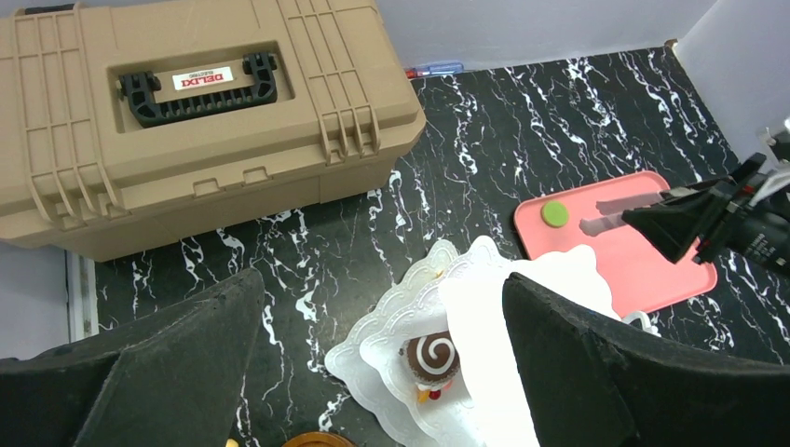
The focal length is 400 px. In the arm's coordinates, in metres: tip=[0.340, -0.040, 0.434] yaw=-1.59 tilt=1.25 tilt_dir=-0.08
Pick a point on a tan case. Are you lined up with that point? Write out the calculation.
Tan case: pixel (116, 186)
Where the gripper would land if lowered vertically: (334, 353)
Offset right in the image: about -0.215 m
Offset up in the image: about 0.133 m
Image right, in the arm's axes = (cos(yaw), sin(yaw)) = (cos(-1.59), sin(-1.59)) = (-0.019, -1.000)
Image up, in the arm's axes = (-sin(yaw), cos(yaw)) = (1.000, -0.019)
Move = offset right * image right + offset up * image up = -0.215 * (-0.019, -1.000) + 0.133 * (1.000, -0.019) = (0.137, 0.212) m
Goal = tip + move = (0.340, -0.040) + (0.137, 0.212) = (0.477, 0.172) m
Distance to move = sqrt(0.137^2 + 0.212^2) = 0.252 m
Lined up (within 0.02 m)? 0.252 >= 0.02, so no
